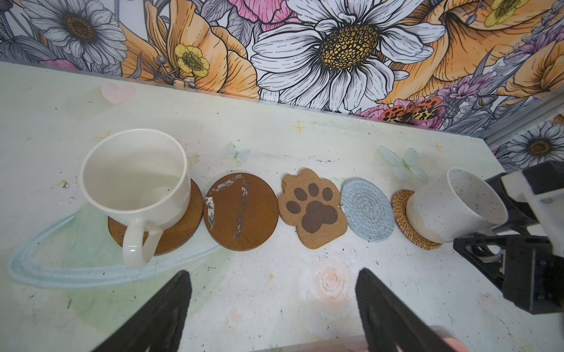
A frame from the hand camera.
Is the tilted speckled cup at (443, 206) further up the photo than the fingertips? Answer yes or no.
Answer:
yes
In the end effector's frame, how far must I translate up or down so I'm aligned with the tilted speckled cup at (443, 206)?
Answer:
down 8.8 cm
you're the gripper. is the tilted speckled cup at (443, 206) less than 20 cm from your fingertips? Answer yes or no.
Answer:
no
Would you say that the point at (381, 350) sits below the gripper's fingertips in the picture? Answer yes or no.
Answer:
yes
